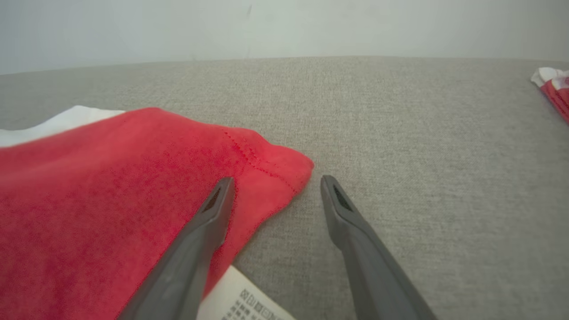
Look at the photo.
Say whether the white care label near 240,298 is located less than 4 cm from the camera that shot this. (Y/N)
N.
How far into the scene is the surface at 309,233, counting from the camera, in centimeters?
Close to 10.1 cm.
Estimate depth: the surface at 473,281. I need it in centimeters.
The camera is 8.2 cm from the surface at 473,281.
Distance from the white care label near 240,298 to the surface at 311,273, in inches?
I'd say 1.2 in.
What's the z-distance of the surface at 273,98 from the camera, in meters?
Close to 0.172 m.
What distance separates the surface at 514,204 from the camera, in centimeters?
That's 9.8 cm.
